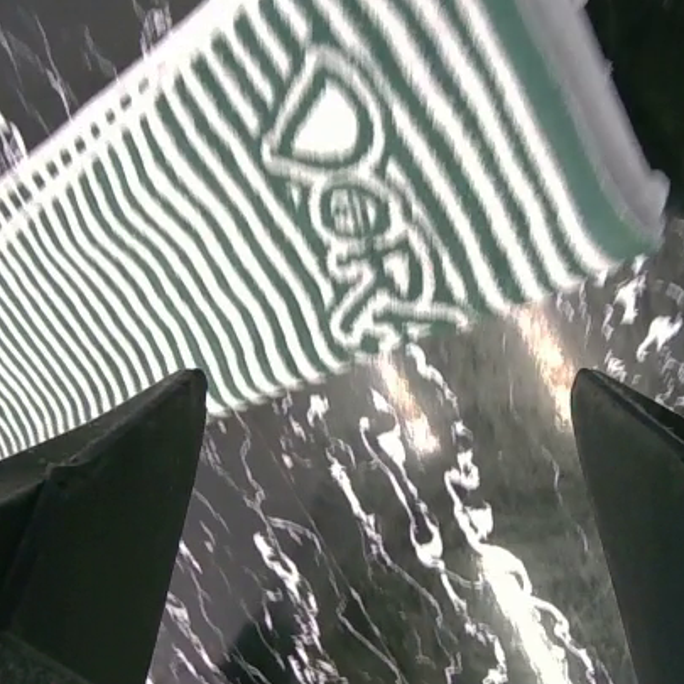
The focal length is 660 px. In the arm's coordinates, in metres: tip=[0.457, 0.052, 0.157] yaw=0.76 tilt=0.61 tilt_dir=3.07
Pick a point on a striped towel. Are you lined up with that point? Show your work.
Striped towel: at (375, 151)
Where the gripper would land if it went straight down: (544, 210)
Gap right in the image ~ -0.075 m
Gap up in the image ~ 0.017 m
Image right, in the arm's axes = (cos(yaw), sin(yaw)) = (cos(0.76), sin(0.76)) = (0.725, 0.689)
Image up, in the arm's axes = (-sin(yaw), cos(yaw)) = (-0.689, 0.725)
Move = gap right * image right + gap up * image up = -0.075 * (0.725, 0.689) + 0.017 * (-0.689, 0.725) = (-0.066, -0.039) m
New position = tip + move = (0.457, 0.052) + (-0.066, -0.039) = (0.391, 0.013) m
Distance to move = sqrt((-0.066)**2 + (-0.039)**2) = 0.077 m
Lined up (within 0.02 m)? 0.077 >= 0.02, so no
